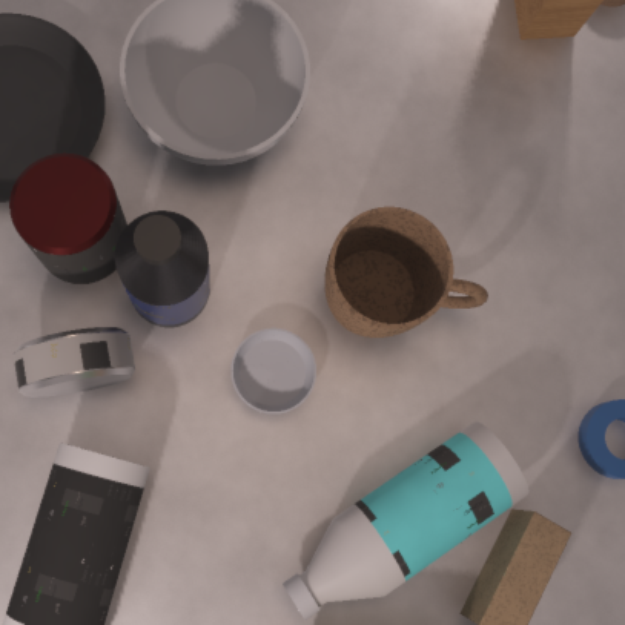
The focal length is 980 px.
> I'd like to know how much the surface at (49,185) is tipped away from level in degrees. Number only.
0
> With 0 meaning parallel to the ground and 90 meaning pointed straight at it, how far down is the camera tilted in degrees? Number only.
79
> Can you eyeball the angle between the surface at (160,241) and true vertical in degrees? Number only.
90
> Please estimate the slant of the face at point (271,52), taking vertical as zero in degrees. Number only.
37
